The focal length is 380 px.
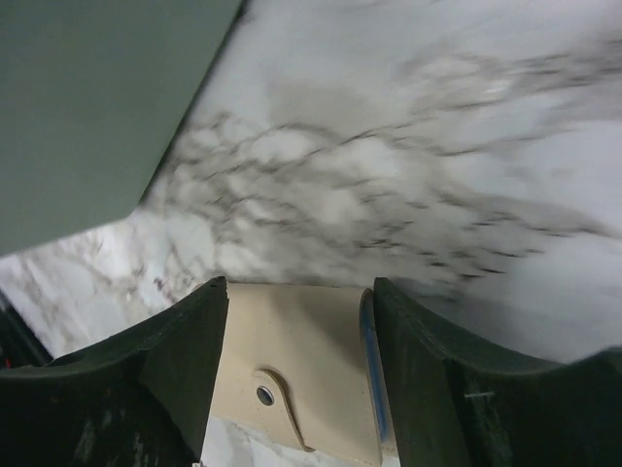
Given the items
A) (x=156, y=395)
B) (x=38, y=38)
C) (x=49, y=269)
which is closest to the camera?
(x=156, y=395)

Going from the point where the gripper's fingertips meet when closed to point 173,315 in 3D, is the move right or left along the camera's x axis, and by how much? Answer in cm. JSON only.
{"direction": "left", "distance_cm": 3.2}

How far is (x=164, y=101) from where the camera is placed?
0.556 ft

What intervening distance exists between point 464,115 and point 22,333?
1.750ft

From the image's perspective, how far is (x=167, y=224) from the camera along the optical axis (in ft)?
0.753

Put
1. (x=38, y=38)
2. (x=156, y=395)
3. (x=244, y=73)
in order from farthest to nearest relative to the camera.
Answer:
(x=244, y=73), (x=38, y=38), (x=156, y=395)

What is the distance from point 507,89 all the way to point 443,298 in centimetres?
7.2

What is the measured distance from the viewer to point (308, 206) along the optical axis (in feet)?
0.543

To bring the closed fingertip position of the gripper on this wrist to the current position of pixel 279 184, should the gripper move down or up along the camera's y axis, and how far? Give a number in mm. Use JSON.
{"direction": "up", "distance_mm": 43}

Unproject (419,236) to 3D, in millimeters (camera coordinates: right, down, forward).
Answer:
(39, 0, 140)

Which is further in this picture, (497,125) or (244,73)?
(244,73)

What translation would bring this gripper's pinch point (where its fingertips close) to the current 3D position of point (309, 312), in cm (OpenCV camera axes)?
(0.4, 1.2, 0.8)

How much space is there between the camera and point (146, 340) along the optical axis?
0.283 feet

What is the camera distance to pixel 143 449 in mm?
75

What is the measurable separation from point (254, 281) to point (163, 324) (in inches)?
3.90

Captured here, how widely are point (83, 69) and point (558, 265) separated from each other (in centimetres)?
16.5

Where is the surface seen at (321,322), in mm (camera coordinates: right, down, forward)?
(3, 35, 154)

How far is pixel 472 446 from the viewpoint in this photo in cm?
6.0

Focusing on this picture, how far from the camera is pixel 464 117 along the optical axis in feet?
0.400

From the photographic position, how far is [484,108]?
0.118 m

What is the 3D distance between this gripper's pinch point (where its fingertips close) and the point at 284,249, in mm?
34

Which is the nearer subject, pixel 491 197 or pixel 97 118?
pixel 491 197

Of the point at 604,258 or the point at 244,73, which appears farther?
the point at 244,73

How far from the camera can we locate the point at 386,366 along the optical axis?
0.394 ft

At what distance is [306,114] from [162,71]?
0.061 m

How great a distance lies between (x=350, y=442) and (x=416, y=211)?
0.318 feet

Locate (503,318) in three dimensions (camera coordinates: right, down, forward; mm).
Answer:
(64, 28, 128)
